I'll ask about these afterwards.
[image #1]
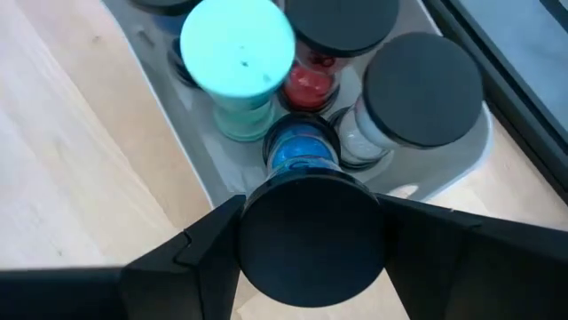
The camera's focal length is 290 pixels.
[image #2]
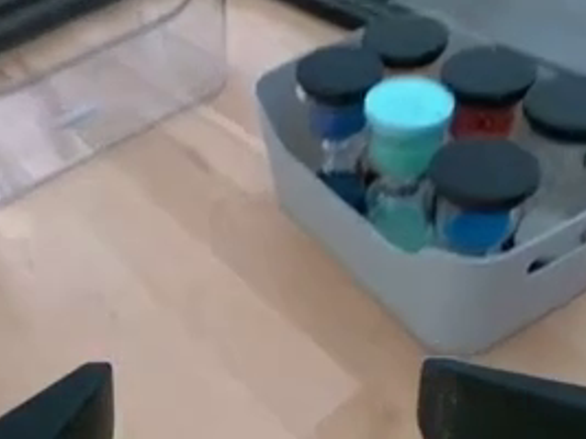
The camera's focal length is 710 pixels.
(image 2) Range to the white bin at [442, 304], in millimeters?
349
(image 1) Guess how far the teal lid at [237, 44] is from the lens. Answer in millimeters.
112
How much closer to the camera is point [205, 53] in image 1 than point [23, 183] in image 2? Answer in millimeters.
389
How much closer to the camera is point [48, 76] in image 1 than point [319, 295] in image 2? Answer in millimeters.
212
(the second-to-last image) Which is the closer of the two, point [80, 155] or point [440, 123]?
point [440, 123]
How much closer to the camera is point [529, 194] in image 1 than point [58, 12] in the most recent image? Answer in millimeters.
467
